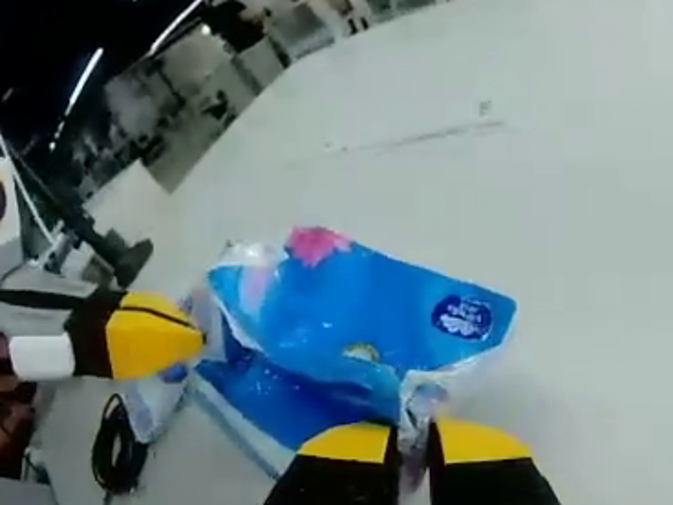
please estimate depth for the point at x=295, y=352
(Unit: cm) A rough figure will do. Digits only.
15
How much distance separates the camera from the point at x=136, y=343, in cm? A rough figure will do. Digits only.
16
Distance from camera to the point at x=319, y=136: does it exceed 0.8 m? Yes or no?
no
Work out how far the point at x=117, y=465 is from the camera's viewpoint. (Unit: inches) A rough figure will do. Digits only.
12
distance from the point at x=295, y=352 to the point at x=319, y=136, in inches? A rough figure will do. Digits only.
18
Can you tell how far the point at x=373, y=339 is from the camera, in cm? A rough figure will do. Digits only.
14
